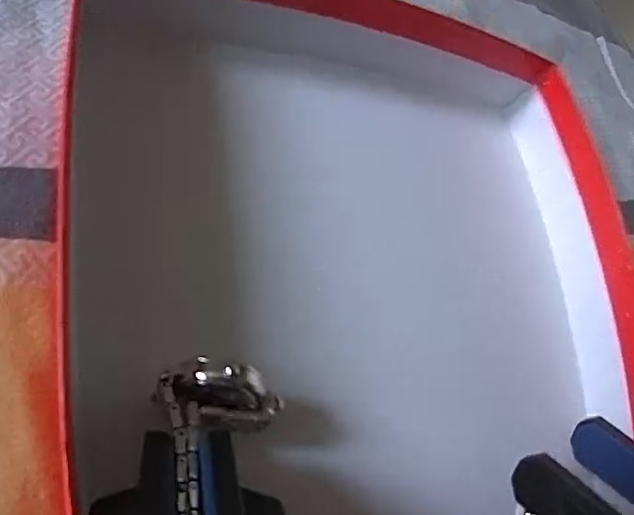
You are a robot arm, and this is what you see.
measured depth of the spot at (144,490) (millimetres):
90
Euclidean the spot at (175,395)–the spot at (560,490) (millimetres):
117
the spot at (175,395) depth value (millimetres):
126
